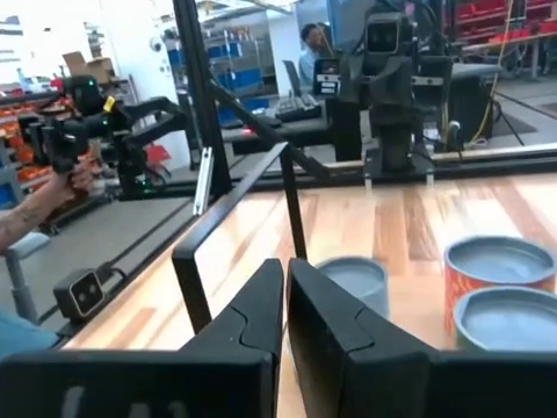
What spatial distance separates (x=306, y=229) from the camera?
1.965 ft

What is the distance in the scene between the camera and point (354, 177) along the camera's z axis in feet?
2.49

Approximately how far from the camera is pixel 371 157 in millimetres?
788

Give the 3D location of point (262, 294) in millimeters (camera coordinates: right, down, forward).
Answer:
(-3, 18, 81)

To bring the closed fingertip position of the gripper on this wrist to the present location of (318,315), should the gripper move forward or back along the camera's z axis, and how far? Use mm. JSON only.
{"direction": "back", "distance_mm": 38}

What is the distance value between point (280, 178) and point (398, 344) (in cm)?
76.9

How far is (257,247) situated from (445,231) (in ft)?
0.85

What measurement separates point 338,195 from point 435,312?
1.388 ft

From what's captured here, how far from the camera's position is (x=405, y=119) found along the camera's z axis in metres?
0.67

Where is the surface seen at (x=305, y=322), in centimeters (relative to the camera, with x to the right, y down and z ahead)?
(0.6, 2.4, 8.0)

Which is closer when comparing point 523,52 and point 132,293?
point 132,293

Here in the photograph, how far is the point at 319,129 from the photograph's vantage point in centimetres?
108.3

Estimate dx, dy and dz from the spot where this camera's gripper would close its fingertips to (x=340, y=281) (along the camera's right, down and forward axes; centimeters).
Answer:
(4.9, 4.1, 20.8)

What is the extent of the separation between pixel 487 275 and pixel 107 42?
5194mm

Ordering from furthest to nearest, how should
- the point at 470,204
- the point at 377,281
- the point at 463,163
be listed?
the point at 463,163
the point at 470,204
the point at 377,281

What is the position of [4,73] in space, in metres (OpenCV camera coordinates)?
(-2.933, -1.446, 3.794)

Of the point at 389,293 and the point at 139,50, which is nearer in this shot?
the point at 389,293

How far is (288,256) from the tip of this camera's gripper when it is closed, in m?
0.41

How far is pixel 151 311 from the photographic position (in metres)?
0.44

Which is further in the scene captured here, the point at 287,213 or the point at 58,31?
the point at 58,31

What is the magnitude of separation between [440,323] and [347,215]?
1.118 feet

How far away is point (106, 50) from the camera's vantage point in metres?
4.48

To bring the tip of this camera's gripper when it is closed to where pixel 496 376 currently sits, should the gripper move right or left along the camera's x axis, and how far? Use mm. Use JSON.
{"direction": "right", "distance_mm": 18}

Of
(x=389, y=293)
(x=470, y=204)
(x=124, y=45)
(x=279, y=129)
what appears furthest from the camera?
(x=124, y=45)

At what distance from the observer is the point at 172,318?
16.54 inches

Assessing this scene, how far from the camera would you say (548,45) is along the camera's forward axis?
4.59m

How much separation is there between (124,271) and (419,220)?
439 millimetres
